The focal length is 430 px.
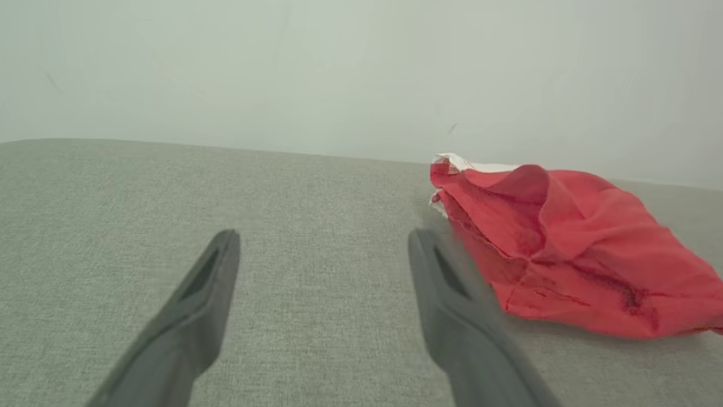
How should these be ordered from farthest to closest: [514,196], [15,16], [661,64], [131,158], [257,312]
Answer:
[661,64] → [15,16] → [131,158] → [514,196] → [257,312]

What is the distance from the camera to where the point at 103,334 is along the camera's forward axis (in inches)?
8.15

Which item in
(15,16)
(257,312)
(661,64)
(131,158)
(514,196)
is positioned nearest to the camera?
(257,312)

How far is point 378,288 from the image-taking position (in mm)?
268

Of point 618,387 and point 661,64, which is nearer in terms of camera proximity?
point 618,387

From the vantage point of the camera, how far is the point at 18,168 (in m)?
0.359

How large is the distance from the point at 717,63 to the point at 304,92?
629mm

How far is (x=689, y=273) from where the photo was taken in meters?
0.261

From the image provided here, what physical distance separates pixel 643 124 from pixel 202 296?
0.812 meters

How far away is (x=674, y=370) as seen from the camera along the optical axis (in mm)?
255

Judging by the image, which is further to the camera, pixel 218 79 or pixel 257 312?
pixel 218 79

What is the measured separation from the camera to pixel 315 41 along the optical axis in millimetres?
592

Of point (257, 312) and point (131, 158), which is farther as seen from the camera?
point (131, 158)

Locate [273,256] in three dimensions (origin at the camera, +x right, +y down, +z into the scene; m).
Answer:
(-0.059, 0.036, 0.281)

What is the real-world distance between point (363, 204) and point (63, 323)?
0.234 meters

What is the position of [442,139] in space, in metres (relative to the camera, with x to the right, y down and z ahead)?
(0.125, -0.099, 0.683)

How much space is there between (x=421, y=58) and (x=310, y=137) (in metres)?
0.195

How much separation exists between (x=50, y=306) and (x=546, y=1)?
2.203 ft

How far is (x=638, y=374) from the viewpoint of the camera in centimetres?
24.7

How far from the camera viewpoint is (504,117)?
682mm

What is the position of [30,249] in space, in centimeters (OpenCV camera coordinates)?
(-21.8, 2.9, 25.5)

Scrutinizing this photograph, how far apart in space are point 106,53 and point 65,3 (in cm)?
7.4

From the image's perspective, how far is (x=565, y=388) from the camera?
0.230m
